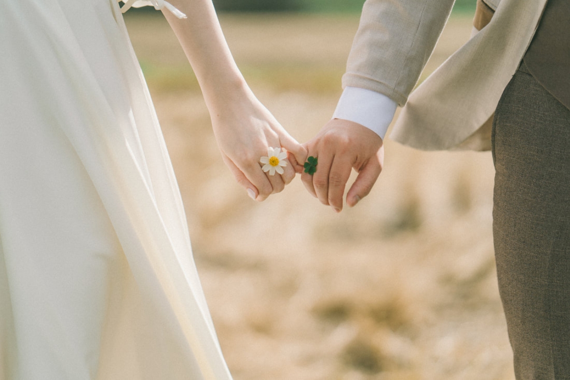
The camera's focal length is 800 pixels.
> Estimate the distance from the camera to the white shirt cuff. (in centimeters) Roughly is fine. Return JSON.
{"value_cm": 99}
